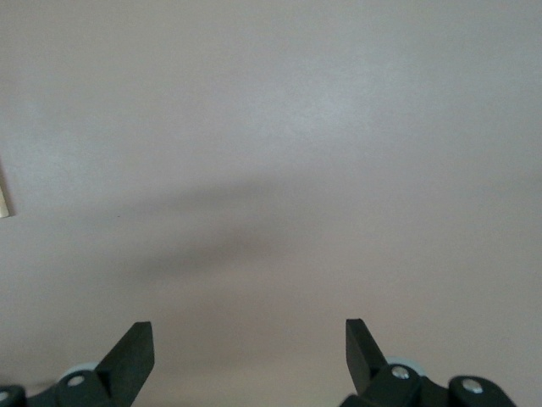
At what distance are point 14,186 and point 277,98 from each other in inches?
18.44

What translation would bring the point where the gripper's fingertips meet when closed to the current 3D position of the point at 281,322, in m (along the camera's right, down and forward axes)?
(0.026, 0.154, 0.430)

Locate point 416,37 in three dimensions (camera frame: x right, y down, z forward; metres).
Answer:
(0.222, -0.260, 0.505)

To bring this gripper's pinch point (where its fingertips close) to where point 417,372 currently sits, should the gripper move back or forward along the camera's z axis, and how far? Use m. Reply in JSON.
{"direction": "back", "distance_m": 0.062}

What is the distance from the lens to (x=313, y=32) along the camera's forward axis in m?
0.505

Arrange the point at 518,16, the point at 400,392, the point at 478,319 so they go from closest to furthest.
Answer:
the point at 400,392
the point at 518,16
the point at 478,319

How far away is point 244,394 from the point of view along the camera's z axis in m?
0.621

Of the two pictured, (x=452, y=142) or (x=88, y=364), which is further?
(x=88, y=364)

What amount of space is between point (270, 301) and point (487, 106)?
1.595 feet

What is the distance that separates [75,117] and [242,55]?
290mm

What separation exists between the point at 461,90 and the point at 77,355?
2.684 ft

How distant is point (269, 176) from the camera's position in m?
0.547

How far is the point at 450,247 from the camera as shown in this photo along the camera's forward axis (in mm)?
566

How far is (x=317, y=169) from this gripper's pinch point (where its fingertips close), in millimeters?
407

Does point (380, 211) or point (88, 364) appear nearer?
point (380, 211)

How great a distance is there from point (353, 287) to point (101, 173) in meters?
0.477

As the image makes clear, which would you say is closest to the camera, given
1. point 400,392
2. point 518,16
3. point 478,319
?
point 400,392

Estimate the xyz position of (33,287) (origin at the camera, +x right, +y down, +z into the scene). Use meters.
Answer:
(-0.432, 0.150, 0.585)

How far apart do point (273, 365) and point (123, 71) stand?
0.574m

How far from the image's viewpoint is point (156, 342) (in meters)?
0.603

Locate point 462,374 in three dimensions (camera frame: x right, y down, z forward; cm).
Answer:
(35.6, 31.8, 60.9)

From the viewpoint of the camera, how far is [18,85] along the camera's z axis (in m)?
0.523

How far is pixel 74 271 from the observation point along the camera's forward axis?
58.0cm

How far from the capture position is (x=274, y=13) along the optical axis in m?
0.501

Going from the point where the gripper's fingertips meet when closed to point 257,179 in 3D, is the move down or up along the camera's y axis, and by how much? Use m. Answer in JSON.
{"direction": "up", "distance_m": 0.102}

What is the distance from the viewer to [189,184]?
551 mm

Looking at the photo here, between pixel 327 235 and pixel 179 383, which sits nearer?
pixel 327 235
